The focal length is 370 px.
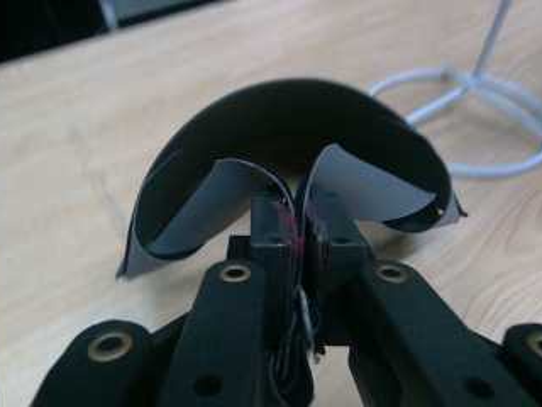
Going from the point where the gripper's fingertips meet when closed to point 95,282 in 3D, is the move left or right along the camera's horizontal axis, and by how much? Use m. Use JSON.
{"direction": "left", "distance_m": 0.104}

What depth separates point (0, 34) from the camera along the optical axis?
1486 millimetres

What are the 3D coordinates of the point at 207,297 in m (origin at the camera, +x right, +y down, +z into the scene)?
(-0.012, 0.017, 0.066)

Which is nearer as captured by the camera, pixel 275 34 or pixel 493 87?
pixel 493 87

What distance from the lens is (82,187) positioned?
0.850ft

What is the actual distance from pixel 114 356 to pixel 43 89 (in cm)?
40.1

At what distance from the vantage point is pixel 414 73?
334 millimetres

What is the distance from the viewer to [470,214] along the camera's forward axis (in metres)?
0.22

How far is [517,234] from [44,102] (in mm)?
401

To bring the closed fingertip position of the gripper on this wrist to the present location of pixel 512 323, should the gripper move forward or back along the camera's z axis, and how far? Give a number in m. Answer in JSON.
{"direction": "forward", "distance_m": 0.062}

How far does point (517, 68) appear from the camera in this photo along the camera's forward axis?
13.36 inches

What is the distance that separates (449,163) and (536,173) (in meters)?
0.05

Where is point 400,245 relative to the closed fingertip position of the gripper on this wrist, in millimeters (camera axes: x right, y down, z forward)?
(67, 16, 96)

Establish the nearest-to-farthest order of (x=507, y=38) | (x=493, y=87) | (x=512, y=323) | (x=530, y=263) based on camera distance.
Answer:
(x=512, y=323) < (x=530, y=263) < (x=493, y=87) < (x=507, y=38)

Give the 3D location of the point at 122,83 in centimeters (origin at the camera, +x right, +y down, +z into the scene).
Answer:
(-14.9, -12.0, 36.3)

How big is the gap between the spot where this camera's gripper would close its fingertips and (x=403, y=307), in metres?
0.05

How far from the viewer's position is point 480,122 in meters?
0.28

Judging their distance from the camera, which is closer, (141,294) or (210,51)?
(141,294)

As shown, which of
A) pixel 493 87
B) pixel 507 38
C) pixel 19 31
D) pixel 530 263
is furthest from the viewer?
pixel 19 31

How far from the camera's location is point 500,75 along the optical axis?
0.33 m

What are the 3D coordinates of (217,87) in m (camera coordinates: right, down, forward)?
(-0.051, -0.110, 0.346)

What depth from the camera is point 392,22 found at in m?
0.43

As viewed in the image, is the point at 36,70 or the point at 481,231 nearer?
the point at 481,231

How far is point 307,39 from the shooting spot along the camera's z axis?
408 mm

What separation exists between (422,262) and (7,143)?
33.3 centimetres

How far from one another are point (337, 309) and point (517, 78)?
0.34 m

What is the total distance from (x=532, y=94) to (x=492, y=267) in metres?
0.19
